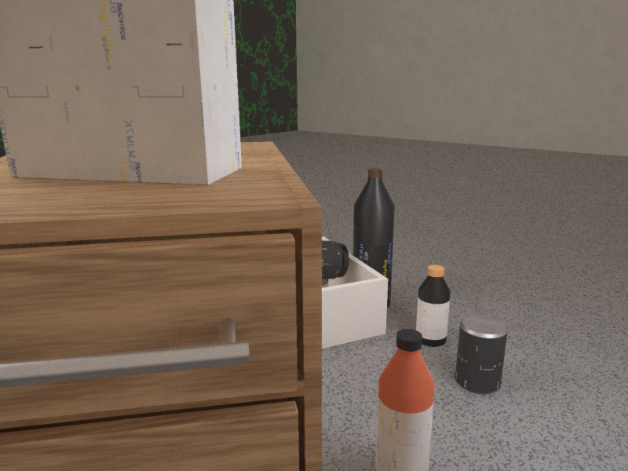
[request] What distance separates point (282, 403) from the camera? (Unit: centimetres) A rough figure will do.
[reply] Looking through the camera, point (282, 403) is about 29 centimeters away.
[request] Range to point (390, 306)? (Unit: centimetres) A rough figure will do.
[reply] Along the camera's viewing axis, point (390, 306) is 112 centimeters out.
[request] What's the depth to the can at (480, 354)? (Unit: centimetres) A rough figure will do.
[reply] From where the picture was taken, the can at (480, 354) is about 78 centimeters away.
[request] How much further away from here is point (458, 177) than the bottle at (374, 227)? (Unit: centimetres) A rough figure will do.
[reply] The extra depth of point (458, 177) over the bottle at (374, 227) is 153 centimeters.
[request] Let me know whether point (5, 285) is farther from the camera than 47 centimeters. Yes or no?
[reply] no
[request] Identify whichever of point (448, 429) and point (20, 72) lies farther from the camera.
[reply] Between point (448, 429) and point (20, 72), the object deeper in the scene is point (448, 429).
[request] How much distance separates the camera from point (578, 374)? (Unit: centimetres) A rough figure will do.
[reply] The image puts point (578, 374) at a depth of 86 centimeters.
